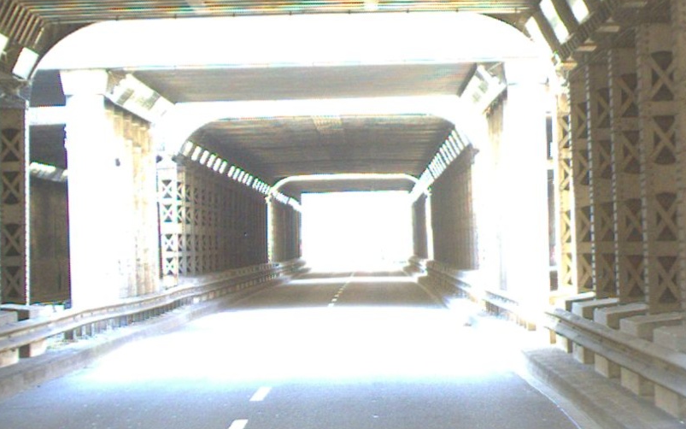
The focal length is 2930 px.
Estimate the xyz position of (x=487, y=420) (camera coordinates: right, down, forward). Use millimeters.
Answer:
(1197, 1692, 24220)

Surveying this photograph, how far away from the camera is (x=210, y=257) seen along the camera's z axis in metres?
75.7

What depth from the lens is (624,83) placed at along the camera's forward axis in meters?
34.2

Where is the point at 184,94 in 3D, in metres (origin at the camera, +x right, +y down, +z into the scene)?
(-3.19, -2.42, 59.36)

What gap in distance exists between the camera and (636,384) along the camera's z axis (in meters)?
26.2

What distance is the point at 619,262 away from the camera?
123ft

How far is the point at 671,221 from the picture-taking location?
102 ft

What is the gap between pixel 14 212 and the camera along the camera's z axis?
37.6 metres

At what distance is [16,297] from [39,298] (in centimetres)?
315

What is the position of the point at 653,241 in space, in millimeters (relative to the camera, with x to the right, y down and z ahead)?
(3286, 278, 30911)

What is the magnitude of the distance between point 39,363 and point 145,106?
70.0 ft

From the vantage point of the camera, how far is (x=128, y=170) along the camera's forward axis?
51718 mm

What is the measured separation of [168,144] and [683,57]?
34790 mm

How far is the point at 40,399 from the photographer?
29.7 m

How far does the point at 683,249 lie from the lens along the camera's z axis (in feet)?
90.4
